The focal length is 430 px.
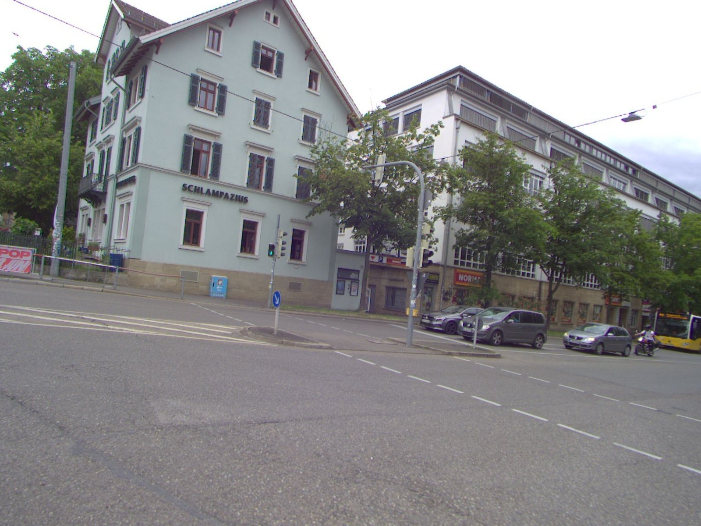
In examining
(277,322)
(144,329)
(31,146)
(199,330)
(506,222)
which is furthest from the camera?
(31,146)

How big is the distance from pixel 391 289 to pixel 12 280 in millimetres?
24289

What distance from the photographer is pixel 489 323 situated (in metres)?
18.3

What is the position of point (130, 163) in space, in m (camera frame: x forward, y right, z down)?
(21.98, -11.32, -4.95)

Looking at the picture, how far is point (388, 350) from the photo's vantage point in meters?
11.3

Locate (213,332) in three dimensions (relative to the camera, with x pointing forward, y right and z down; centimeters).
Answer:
(1007, -325, 159)

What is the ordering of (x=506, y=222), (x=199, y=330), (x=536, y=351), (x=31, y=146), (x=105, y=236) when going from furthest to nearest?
(x=31, y=146) → (x=506, y=222) → (x=105, y=236) → (x=536, y=351) → (x=199, y=330)

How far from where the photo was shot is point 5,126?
1380 inches

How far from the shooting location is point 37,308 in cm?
1009

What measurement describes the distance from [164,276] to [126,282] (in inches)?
139

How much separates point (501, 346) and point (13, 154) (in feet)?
123

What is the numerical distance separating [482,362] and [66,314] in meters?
10.7

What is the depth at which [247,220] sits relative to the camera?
23.5 metres

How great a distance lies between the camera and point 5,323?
7417mm

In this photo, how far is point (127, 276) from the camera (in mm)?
19953

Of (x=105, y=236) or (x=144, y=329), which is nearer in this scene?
(x=144, y=329)

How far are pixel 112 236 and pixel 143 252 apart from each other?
14.4 feet

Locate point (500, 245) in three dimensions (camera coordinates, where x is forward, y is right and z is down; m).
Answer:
(27.13, 9.25, -1.04)

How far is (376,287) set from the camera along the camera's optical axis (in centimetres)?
3534

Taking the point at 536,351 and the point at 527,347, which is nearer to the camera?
the point at 536,351

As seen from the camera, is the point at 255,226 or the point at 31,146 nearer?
the point at 255,226

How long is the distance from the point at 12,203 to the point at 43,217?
276cm

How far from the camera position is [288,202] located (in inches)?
984
